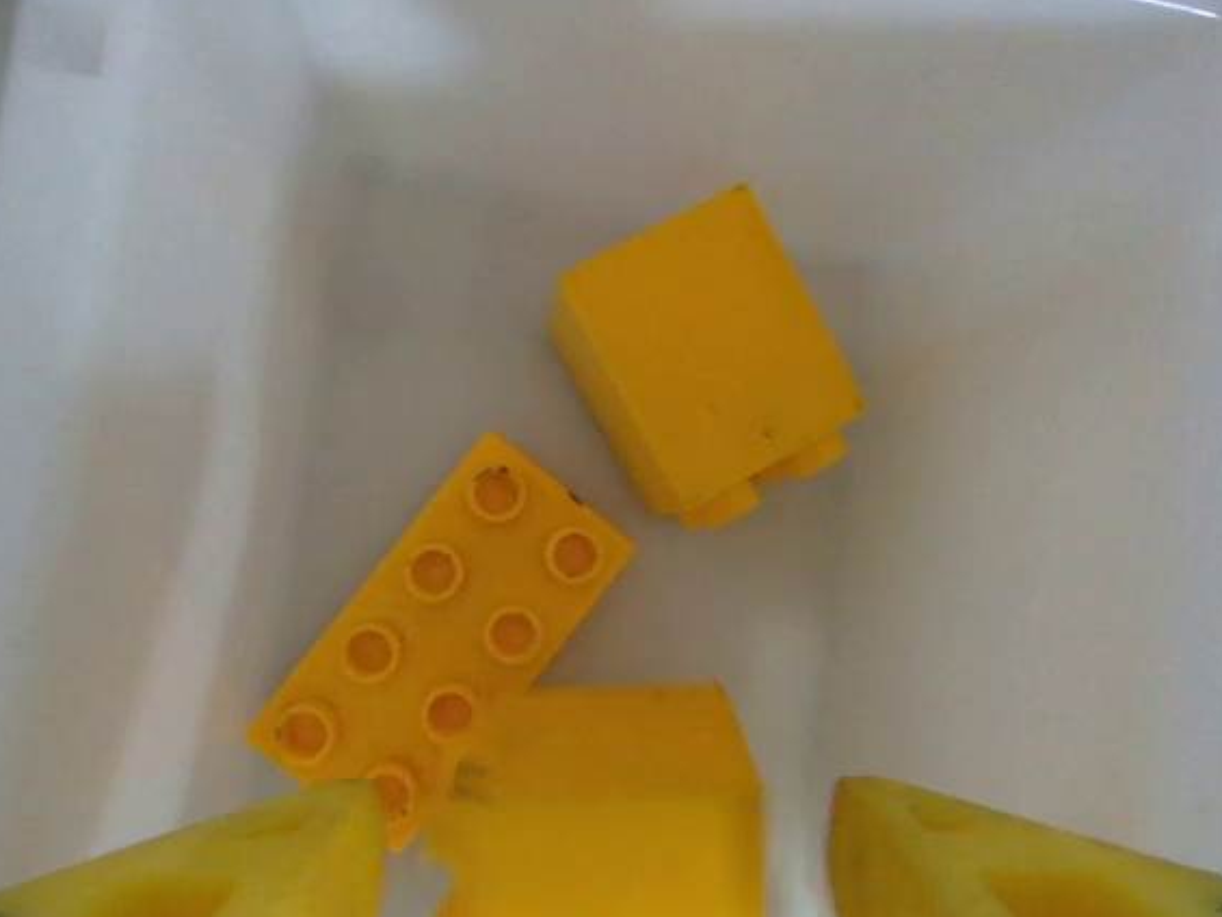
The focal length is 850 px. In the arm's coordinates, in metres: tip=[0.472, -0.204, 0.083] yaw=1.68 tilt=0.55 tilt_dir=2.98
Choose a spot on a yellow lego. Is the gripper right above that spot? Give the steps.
Yellow lego: at (496, 572)
Where the gripper would land: (549, 727)
Offset right in the picture ≈ -0.010 m
Offset up in the picture ≈ 0.027 m
Picture right, in the arm's axes = (cos(yaw), sin(yaw)) = (cos(1.68), sin(1.68)) = (-0.109, 0.994)
Picture up, in the arm's axes = (-sin(yaw), cos(yaw)) = (-0.994, -0.109)
Move = offset right × picture right + offset up × picture up = -0.010 × (-0.109, 0.994) + 0.027 × (-0.994, -0.109) = (-0.026, -0.013) m
New position = tip + move = (0.472, -0.204) + (-0.026, -0.013) = (0.446, -0.217) m
Distance to move = √((-0.026)² + (-0.013)²) = 0.029 m
Lined up (within 0.02 m)? 0.029 ≥ 0.02, so no
